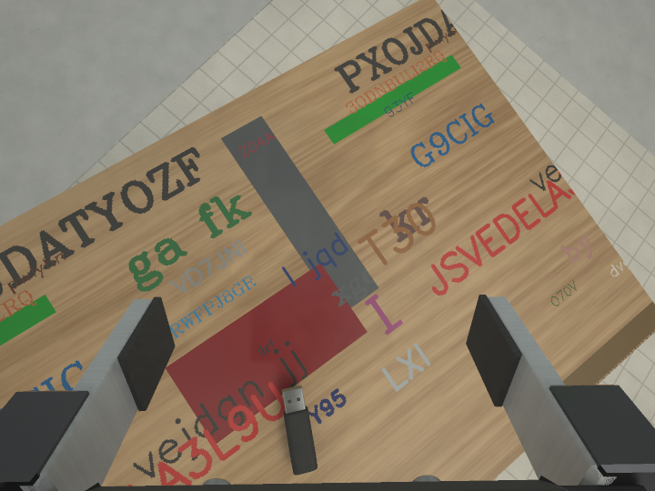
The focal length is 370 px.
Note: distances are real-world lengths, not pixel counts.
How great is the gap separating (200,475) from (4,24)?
1353 millimetres

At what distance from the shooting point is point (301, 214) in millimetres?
215

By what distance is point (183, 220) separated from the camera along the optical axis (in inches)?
8.07

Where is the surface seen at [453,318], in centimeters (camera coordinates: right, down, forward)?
(7.4, 4.3, 21.8)

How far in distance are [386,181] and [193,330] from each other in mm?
139

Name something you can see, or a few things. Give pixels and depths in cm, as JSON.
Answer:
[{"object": "plug", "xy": [298, 431], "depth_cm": 18.7}]

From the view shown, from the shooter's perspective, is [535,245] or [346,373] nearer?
[346,373]

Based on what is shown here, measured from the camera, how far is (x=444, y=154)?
9.17 inches

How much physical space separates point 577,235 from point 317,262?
0.554 feet

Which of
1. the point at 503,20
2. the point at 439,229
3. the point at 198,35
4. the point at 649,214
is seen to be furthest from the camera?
the point at 503,20

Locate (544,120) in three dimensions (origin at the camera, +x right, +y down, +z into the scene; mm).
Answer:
(145, -84, 247)

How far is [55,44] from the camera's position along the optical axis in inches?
39.84

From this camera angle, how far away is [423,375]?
210 millimetres

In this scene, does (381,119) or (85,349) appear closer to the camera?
(85,349)

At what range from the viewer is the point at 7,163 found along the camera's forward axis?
95.0 cm

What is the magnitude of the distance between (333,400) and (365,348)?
3.3 cm

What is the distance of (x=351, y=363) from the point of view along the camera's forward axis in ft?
0.676

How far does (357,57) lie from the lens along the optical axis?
0.234 meters
